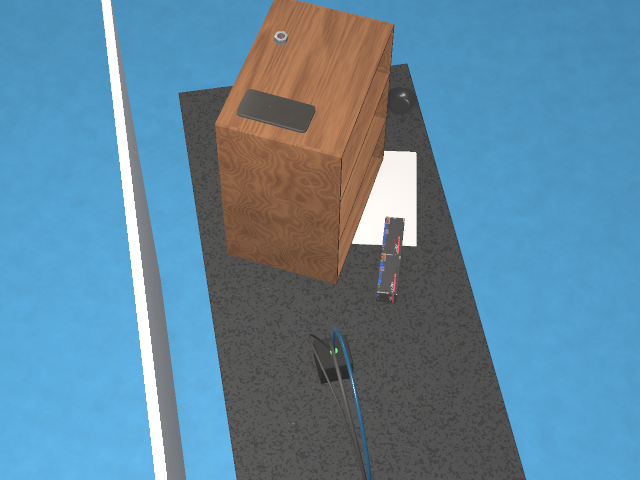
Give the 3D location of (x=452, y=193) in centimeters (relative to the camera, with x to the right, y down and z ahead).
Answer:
(43.0, -15.1, 416.8)

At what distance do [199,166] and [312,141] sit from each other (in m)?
0.62

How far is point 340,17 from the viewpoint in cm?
275.9

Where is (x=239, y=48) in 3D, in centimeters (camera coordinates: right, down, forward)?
(-28.3, -67.4, 451.4)

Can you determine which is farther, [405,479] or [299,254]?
[299,254]

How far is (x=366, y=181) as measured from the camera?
121.77 inches

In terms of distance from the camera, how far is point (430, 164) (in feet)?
10.28

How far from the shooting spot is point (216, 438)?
3674 millimetres

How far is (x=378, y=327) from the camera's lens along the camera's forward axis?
9.433 feet

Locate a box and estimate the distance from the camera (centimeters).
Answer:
(390, 260), 292.7 centimeters

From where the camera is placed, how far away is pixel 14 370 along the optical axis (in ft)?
12.44

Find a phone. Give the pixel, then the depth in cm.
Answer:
(276, 111), 260.0 cm

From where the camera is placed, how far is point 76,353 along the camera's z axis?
3.83 metres

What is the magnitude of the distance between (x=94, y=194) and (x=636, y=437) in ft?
6.06

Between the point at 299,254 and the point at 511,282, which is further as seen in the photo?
the point at 511,282

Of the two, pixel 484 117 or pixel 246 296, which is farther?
pixel 484 117

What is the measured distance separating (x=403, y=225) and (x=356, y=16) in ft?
1.68

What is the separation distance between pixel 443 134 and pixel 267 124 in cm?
179.5

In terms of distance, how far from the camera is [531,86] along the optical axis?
174.31 inches
